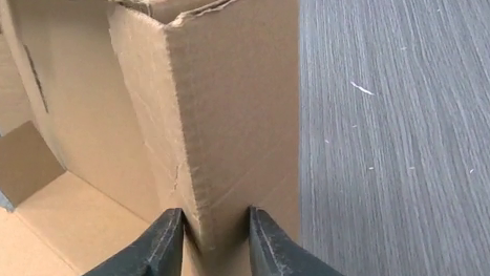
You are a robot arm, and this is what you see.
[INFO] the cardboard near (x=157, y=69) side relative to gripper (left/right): left
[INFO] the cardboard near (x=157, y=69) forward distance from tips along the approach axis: 0.5cm
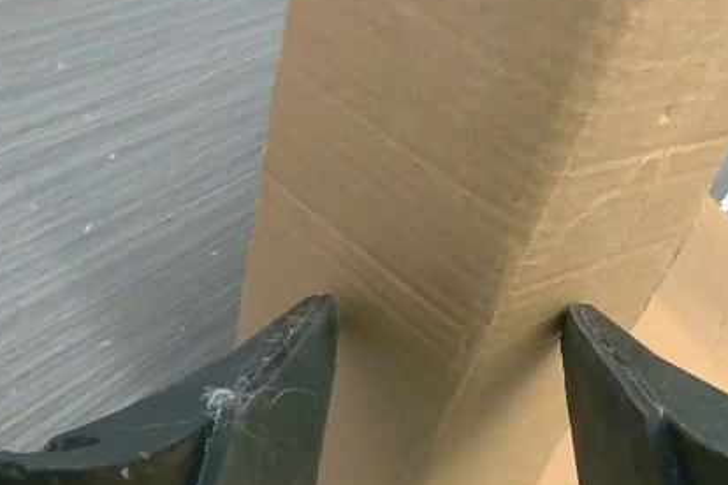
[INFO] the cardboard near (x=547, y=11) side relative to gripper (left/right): right
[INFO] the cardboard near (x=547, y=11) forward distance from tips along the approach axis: 1.2cm
